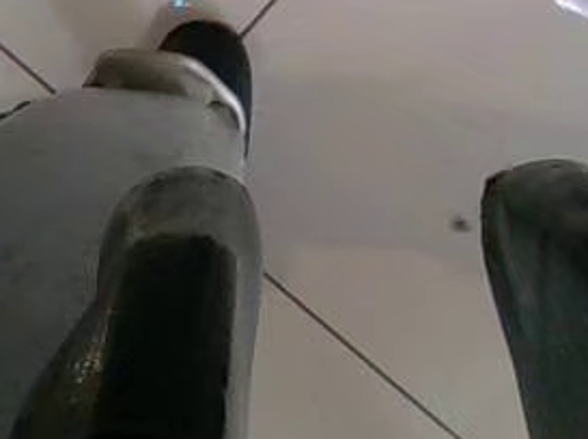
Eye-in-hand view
Question: What's the camera depth reading for the spot at pixel <436, 48>?
Answer: 55.9 cm

Question: How far off is the spot at pixel <485, 117> from the spot at pixel <145, 250>?
Answer: 52.2 cm

Question: Of the spot at pixel <145, 250> and the spot at pixel <485, 117>, which lies nearer to the camera?
Answer: the spot at pixel <145, 250>

Question: At what distance from the camera does the spot at pixel <326, 285> appear?
Answer: 61.5 cm

Question: how far away is the spot at pixel <436, 48> from the spot at pixel <76, 18>
Answer: 23.1 cm

Question: I need to know: is the spot at pixel <436, 29> over 72 cm from the camera? Write 1 for yes and 0 for no.
Answer: 0

